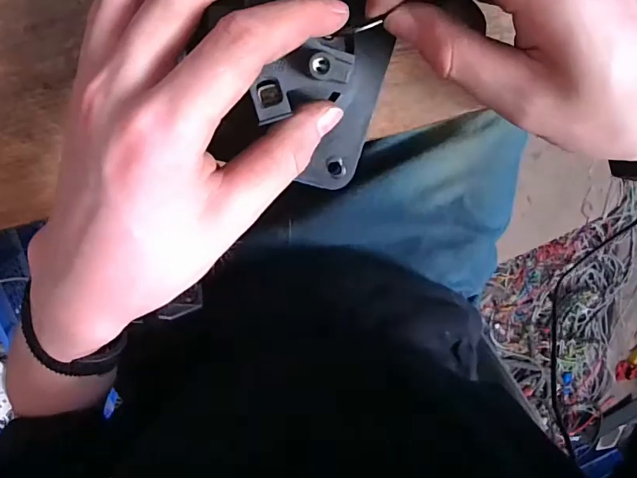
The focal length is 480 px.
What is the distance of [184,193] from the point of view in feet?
0.53

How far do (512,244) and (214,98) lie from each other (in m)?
1.18

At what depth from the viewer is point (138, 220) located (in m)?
0.16

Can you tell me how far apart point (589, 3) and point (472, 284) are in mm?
450

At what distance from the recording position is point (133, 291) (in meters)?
0.18

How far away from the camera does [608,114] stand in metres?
0.14

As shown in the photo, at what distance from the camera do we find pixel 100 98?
0.480 feet

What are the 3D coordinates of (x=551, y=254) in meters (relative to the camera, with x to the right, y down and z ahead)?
(0.640, 0.063, 1.216)

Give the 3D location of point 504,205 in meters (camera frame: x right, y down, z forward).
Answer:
(0.221, -0.033, 0.543)

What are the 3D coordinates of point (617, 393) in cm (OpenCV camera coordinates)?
(103.6, 58.1, 138.3)

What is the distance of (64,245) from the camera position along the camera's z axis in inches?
6.81

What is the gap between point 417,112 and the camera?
302mm

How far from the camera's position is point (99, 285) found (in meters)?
0.17

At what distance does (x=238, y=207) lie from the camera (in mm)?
180

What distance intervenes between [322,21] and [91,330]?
0.16 metres

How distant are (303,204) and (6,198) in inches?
11.23
